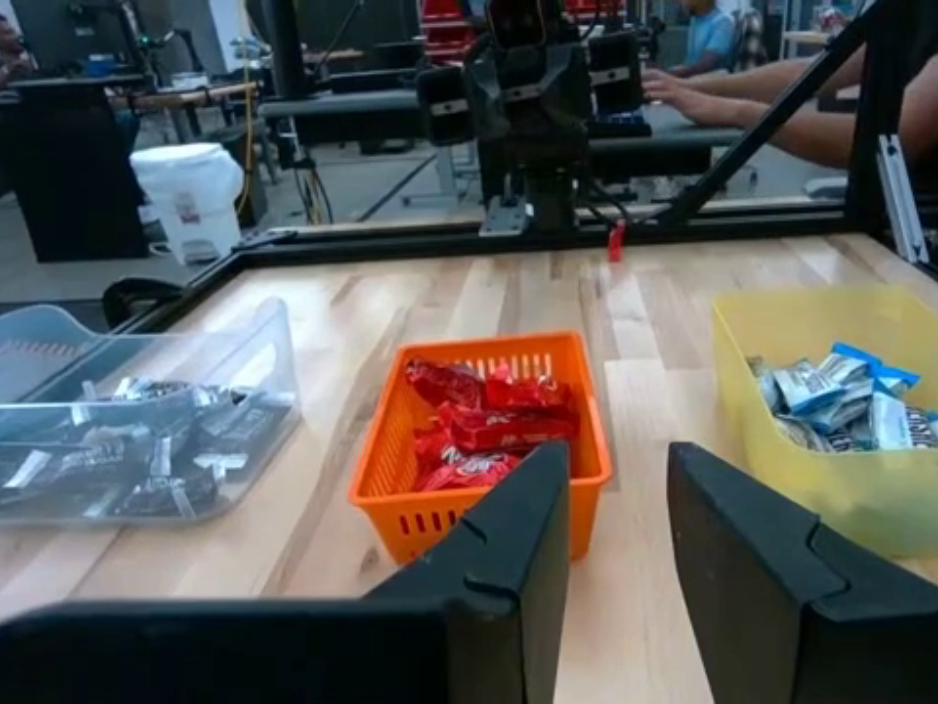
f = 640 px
(1) is the gripper right of the orange bin at [411, 517]
Yes or no?
Solution: yes
(2) How far away from the fingertips is the red candy bar at [446, 382] (centimeters)?
Solution: 27.3
(3) Measured only along the gripper's pointing direction, how far away from the fingertips is the orange bin at [411, 517] (centimeters)?
Solution: 13.5
